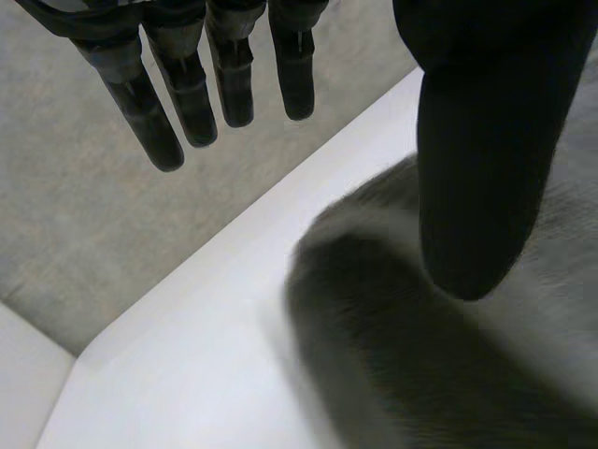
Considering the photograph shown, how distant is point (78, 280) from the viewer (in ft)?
1.903

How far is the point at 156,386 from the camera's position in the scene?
0.330 metres

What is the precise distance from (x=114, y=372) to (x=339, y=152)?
0.420 m

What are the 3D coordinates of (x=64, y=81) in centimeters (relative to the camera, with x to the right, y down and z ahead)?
(-33.5, -20.7, 51.6)

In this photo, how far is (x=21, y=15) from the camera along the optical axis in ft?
1.595

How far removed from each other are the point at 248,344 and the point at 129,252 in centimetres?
38.9

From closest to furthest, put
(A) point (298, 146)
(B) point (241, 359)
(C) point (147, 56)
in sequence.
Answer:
(B) point (241, 359), (C) point (147, 56), (A) point (298, 146)

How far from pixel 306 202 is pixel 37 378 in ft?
1.413

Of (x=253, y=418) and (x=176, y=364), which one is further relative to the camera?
(x=176, y=364)

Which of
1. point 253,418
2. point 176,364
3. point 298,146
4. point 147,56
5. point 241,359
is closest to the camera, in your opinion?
point 253,418

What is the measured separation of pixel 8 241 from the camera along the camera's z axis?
1.768 ft

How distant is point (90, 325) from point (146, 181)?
258mm

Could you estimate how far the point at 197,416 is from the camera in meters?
0.255

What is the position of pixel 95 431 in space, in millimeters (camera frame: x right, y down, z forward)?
(-191, 191, 340)

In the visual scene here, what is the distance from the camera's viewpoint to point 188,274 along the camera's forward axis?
1.794 feet

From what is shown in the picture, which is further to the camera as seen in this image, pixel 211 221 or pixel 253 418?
pixel 211 221

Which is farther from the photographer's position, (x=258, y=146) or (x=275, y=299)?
(x=258, y=146)

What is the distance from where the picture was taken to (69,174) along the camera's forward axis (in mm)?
544

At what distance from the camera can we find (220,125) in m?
0.594

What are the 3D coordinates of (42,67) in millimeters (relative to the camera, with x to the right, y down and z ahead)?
(-358, -222, 505)

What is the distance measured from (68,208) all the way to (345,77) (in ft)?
1.635

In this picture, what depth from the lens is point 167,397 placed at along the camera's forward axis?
0.994ft

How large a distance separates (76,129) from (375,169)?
437 mm
